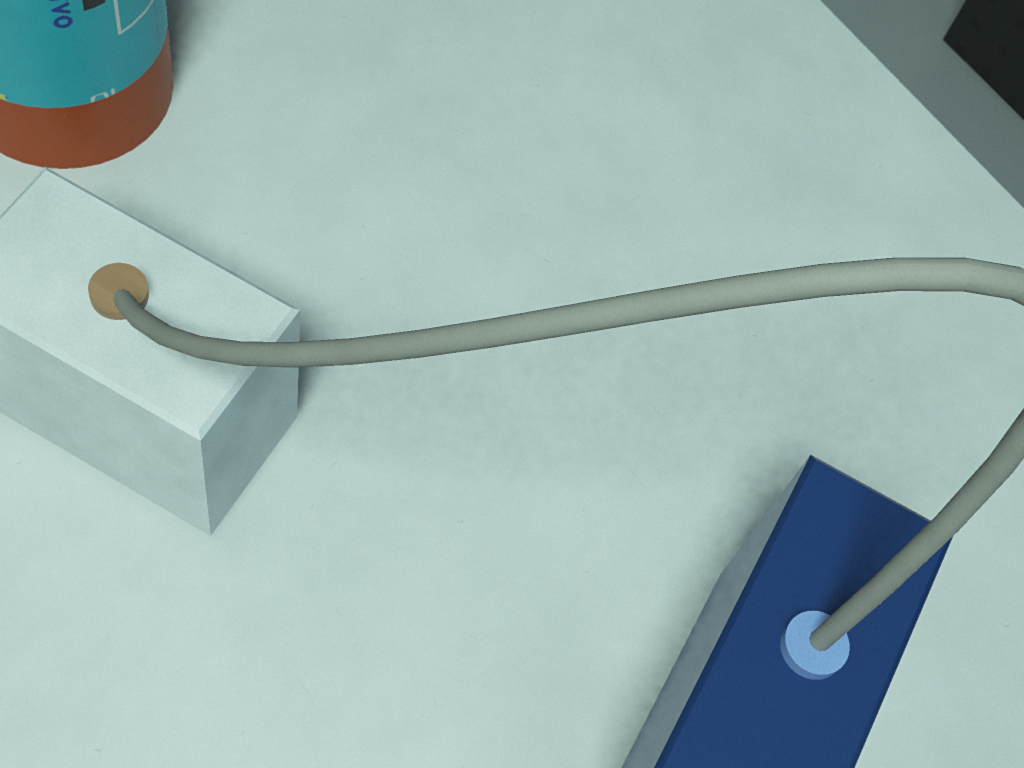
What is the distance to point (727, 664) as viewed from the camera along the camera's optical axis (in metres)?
0.425

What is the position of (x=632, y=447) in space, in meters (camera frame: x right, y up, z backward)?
(0.048, -0.025, -0.580)

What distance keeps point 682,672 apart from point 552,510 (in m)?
0.099

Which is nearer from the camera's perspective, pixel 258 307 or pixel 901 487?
pixel 258 307

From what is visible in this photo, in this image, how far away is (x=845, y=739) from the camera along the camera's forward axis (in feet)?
1.376

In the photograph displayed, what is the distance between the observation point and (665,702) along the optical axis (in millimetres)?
487

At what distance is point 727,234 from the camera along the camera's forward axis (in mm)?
635

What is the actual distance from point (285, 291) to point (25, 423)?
11.3cm

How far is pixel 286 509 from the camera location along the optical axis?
0.547 meters

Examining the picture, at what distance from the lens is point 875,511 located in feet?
1.493

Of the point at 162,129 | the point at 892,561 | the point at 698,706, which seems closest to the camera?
the point at 892,561

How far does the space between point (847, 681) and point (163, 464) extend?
0.236 m

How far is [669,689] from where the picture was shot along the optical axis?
49.9 centimetres

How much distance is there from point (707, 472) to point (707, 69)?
0.205m

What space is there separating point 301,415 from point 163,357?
0.324ft

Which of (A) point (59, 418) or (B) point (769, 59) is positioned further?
(B) point (769, 59)

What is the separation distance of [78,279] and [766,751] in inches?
10.41

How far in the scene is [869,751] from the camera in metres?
0.536

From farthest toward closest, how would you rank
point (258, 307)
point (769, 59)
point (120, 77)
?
1. point (769, 59)
2. point (120, 77)
3. point (258, 307)

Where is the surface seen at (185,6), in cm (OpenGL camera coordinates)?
(-14.5, 16.7, -65.1)

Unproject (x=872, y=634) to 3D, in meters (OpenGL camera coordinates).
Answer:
(0.107, -0.074, -0.436)

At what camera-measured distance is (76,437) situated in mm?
525

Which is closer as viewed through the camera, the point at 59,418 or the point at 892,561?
the point at 892,561
